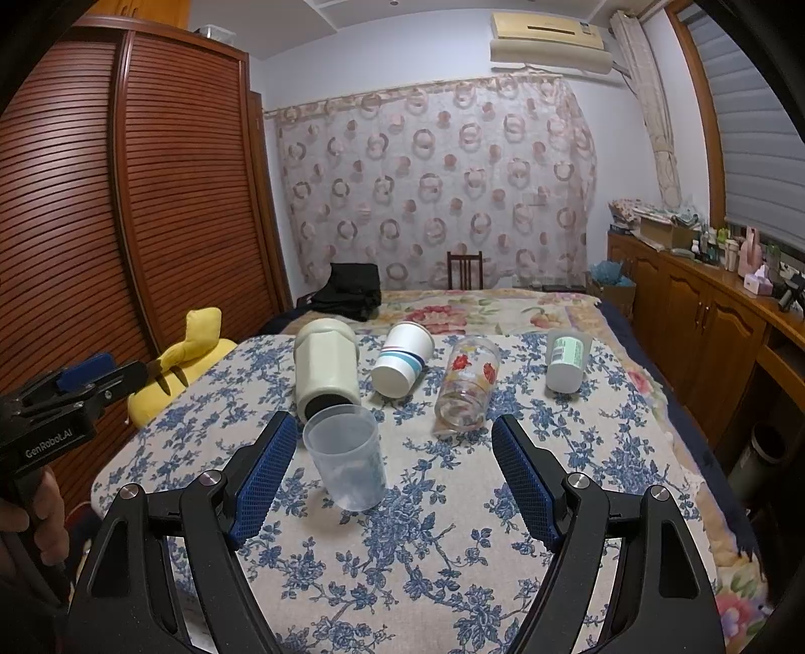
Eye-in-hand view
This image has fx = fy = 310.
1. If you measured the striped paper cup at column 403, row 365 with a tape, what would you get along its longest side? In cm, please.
~10.6 cm
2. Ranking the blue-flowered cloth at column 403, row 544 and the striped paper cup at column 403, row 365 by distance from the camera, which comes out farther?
the striped paper cup
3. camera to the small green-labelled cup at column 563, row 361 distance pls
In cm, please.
~32.1 cm
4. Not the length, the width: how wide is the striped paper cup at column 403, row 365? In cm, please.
~5.9 cm
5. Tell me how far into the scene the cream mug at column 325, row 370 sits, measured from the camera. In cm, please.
~31.9 cm
